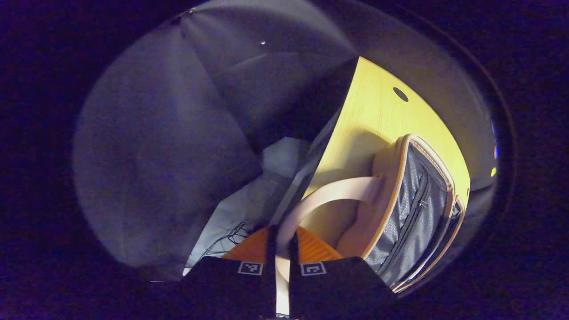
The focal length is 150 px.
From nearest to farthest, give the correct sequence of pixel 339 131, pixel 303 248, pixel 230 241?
pixel 303 248 → pixel 339 131 → pixel 230 241

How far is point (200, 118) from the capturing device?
0.263 m

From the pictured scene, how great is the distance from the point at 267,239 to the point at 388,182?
13.2 cm

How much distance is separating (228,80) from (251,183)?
0.648 m

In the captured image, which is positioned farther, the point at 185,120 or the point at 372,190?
the point at 185,120

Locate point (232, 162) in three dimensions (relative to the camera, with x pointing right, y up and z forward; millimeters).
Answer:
(-180, 1, 475)

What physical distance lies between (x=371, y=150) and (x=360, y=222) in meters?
0.124

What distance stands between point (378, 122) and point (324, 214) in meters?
0.204

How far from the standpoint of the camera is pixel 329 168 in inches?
6.83

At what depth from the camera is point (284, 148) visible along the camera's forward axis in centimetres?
86.6

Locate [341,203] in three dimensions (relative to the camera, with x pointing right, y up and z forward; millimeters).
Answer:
(72, -58, 161)

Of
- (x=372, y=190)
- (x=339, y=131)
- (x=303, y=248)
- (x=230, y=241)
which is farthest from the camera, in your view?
(x=230, y=241)

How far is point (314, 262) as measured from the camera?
0.070m

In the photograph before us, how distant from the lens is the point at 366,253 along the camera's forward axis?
83mm

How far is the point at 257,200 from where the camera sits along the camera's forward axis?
790 mm

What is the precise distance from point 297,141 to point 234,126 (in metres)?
0.558

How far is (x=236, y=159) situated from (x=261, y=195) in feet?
1.288

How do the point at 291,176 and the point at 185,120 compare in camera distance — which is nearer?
the point at 185,120

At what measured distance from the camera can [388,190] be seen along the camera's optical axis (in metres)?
0.109

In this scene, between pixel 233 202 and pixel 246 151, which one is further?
pixel 233 202

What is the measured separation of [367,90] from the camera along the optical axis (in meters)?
0.230

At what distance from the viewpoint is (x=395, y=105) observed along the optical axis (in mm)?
236

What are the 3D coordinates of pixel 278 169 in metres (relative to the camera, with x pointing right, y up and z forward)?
(-0.031, -0.049, 0.842)
